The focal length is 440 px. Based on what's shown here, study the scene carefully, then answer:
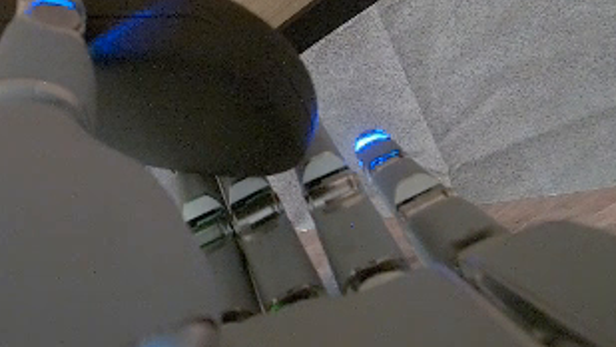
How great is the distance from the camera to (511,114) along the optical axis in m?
0.506

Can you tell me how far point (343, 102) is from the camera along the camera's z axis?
0.585 metres

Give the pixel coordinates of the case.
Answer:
[166, 68]

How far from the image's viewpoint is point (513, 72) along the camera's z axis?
0.501m

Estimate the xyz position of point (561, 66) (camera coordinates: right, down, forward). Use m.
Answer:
(0.217, -0.088, 0.485)

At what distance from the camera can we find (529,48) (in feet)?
1.621

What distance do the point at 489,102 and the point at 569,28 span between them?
81mm

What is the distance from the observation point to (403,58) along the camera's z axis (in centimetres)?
54.6

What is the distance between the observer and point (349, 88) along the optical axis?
0.579 metres

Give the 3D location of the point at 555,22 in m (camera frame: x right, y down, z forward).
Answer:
(0.211, -0.125, 0.483)

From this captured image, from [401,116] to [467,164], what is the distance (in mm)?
82

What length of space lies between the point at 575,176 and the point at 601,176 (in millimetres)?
17

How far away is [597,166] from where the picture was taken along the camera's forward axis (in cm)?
48.2

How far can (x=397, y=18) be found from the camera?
1.789 feet
